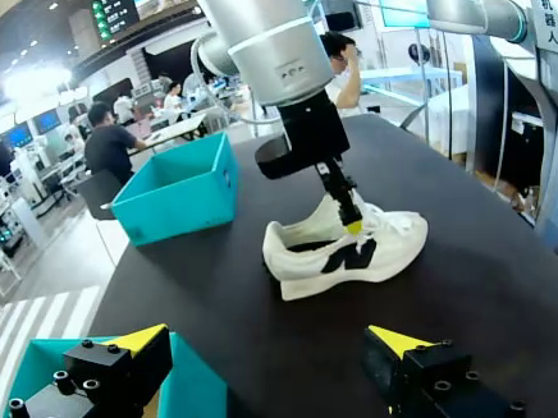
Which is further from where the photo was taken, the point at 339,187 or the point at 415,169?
the point at 415,169

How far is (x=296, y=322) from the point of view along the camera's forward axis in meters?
0.38

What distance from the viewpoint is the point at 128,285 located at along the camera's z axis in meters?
0.54

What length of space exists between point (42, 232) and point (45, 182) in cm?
148.9

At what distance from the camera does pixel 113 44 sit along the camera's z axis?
5118 millimetres

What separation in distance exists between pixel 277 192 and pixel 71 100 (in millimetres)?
7688

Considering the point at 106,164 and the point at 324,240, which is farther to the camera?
the point at 106,164

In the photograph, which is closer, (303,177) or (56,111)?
(303,177)

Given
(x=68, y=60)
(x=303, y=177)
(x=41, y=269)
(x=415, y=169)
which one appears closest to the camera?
(x=415, y=169)

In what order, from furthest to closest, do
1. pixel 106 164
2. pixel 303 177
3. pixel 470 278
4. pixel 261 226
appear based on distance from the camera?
pixel 106 164 → pixel 303 177 → pixel 261 226 → pixel 470 278

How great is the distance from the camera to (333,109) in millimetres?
284

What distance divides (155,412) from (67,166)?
5.65 meters

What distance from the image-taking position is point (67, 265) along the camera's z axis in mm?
2236

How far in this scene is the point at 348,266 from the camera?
40.0 centimetres

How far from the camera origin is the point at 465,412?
0.04 metres

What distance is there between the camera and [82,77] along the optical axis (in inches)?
205.46

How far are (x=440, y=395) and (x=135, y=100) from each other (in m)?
6.67

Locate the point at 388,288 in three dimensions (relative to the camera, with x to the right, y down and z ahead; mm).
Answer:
(176, 124, 394)

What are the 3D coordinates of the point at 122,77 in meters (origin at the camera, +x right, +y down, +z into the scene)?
(-4.189, -3.680, 5.842)

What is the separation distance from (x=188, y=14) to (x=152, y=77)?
1.96m

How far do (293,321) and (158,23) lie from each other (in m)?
7.61

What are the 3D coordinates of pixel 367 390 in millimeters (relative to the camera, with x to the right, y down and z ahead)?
(113, 222, 267)

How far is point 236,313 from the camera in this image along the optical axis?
42.0 cm
